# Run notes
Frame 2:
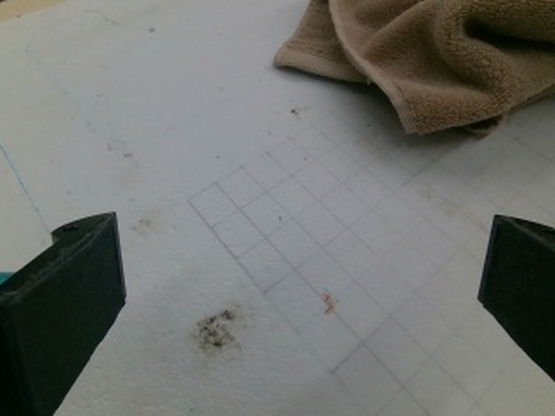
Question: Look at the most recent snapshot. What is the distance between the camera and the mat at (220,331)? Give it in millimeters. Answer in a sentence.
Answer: From where the picture was taken, the mat at (220,331) is about 173 millimeters away.

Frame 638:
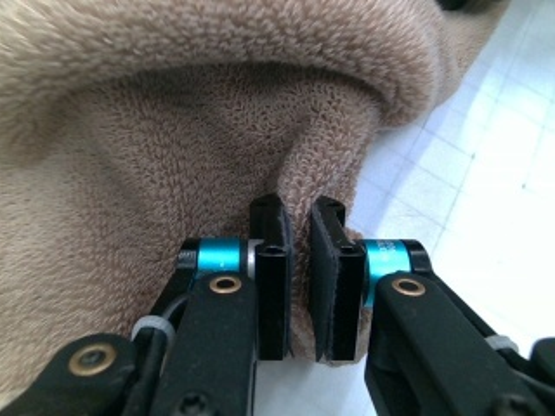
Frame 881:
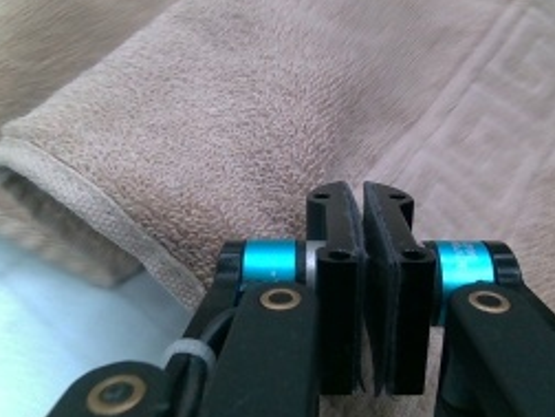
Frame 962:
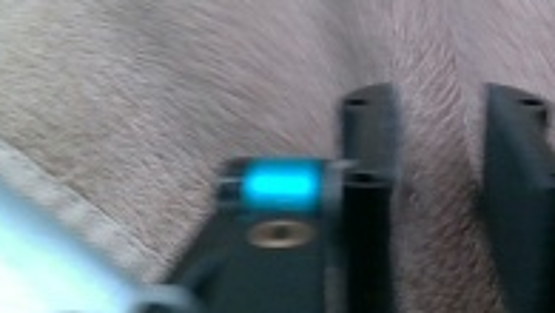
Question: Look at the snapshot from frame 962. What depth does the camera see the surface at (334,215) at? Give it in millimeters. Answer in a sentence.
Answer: The z-distance from the camera to the surface at (334,215) is 80 millimeters.

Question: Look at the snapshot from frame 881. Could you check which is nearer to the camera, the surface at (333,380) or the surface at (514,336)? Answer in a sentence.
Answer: Comparing the surface at (333,380) with the surface at (514,336), the nearer to the camera is the surface at (514,336).

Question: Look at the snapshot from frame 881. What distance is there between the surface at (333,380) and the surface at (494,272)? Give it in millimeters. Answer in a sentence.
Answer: The straight-line distance between the surface at (333,380) and the surface at (494,272) is 33 millimeters.

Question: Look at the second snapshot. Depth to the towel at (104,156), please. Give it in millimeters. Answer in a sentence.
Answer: The depth of the towel at (104,156) is 113 millimeters.

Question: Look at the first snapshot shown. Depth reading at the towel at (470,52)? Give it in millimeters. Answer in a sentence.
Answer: The camera's distance to the towel at (470,52) comes out to 212 millimeters.

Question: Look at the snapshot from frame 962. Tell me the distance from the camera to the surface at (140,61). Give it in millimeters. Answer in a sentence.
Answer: The surface at (140,61) has a depth from the camera of 144 millimeters.

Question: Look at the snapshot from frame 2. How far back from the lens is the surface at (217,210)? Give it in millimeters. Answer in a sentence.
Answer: The surface at (217,210) is at a depth of 211 millimeters.

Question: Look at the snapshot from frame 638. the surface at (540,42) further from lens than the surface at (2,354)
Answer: Yes

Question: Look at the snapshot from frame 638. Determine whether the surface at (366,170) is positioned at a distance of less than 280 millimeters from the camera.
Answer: Yes

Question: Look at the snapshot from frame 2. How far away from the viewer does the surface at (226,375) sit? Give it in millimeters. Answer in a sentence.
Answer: Measured from the camera, the surface at (226,375) is 163 millimeters away.

